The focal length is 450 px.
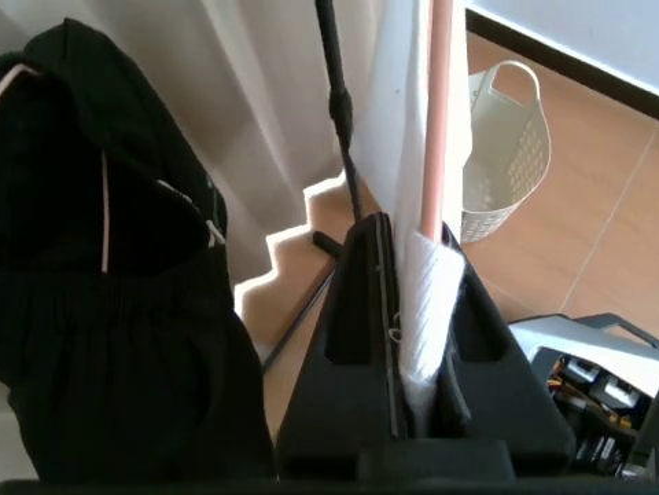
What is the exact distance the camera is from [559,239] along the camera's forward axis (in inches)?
52.08

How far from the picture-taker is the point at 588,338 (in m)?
0.976

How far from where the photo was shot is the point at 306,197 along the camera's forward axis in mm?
1356

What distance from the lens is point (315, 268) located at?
1.402 m

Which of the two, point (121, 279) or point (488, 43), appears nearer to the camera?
point (121, 279)

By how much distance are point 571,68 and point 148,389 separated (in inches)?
65.36

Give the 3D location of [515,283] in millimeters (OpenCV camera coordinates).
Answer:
(570, 110, 1302)

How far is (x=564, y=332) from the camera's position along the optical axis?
0.992 meters

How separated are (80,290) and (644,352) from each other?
110.3cm

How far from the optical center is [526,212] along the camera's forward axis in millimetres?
1375

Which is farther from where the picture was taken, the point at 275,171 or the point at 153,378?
the point at 275,171

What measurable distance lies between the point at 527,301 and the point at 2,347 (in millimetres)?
1279

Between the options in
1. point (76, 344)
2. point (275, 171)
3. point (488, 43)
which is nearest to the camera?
point (76, 344)

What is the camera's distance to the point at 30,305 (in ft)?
0.929

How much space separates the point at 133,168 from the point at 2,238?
0.126 meters

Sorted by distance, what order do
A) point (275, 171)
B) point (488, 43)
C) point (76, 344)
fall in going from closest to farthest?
point (76, 344) < point (275, 171) < point (488, 43)

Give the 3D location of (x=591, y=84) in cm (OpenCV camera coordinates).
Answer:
(91.2, -56.9, 145.4)

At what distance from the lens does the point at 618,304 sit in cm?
122.0

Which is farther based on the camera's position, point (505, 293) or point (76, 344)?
point (505, 293)

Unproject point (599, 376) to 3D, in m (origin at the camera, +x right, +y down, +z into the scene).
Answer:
(0.649, 0.309, 1.001)

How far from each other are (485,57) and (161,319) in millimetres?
1582

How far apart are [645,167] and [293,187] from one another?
114.2cm

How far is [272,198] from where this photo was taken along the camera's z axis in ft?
3.959
